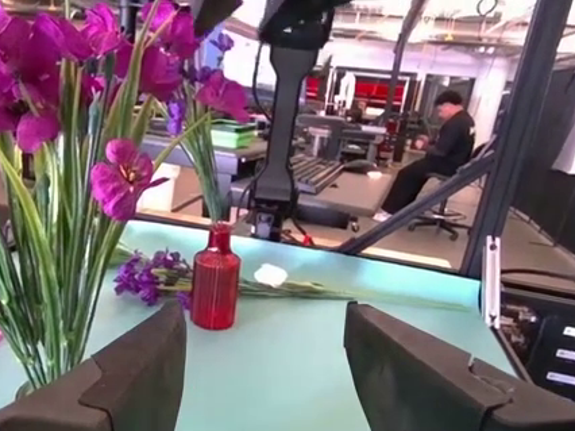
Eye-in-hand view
Input: If the aim is to nudge the purple flower at (122, 174) so it ends up further from the unlabelled red vase at (217, 261), should the gripper contact the purple flower at (122, 174) on its right or left side from the camera's perspective?
[A] right
[B] left
Output: [A]
Input: If you stood in front of the camera looking at it, would the purple flower at (122, 174) be on your right?
[A] no
[B] yes
Output: [B]
Input: In a camera coordinate system whose z axis points into the scene, would the unlabelled red vase at (217, 261) sit at a higher z than the purple flower at (122, 174)?
[A] yes
[B] no
Output: [A]
Input: If a depth image from this camera shows near things brighter, would the unlabelled red vase at (217, 261) appear brighter than the purple flower at (122, 174)?
[A] no
[B] yes
Output: [A]
